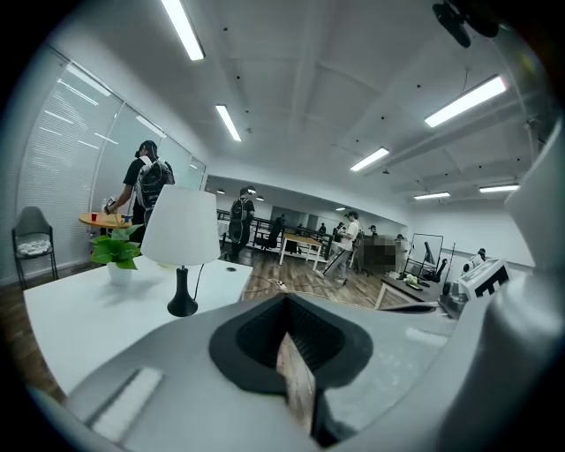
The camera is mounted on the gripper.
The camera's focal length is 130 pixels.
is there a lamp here Yes.
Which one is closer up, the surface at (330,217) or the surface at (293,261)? The surface at (293,261).
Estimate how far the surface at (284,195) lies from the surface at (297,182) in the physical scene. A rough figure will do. 0.8 meters.
